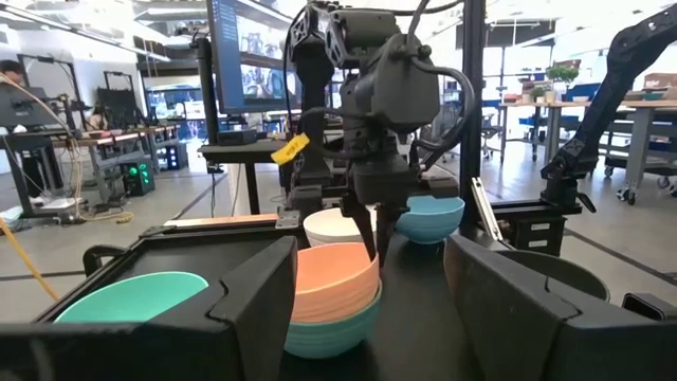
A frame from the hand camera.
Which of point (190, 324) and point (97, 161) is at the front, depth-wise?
point (190, 324)
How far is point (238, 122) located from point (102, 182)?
about 3.88 m
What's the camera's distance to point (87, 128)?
about 4.35 m
